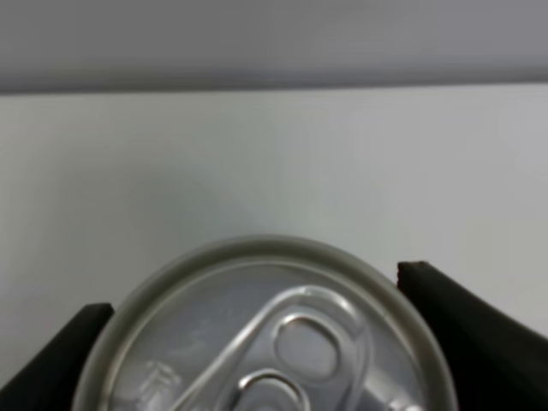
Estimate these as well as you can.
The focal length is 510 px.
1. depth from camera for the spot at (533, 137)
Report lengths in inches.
Approximately 10.0 in
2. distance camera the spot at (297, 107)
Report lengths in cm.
Approximately 26.1 cm
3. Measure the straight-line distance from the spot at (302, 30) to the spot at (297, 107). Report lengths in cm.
Approximately 4.0 cm
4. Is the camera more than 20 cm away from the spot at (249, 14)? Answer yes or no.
Yes
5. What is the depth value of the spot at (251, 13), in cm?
Approximately 25.3 cm
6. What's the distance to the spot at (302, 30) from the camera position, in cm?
Approximately 26.5 cm
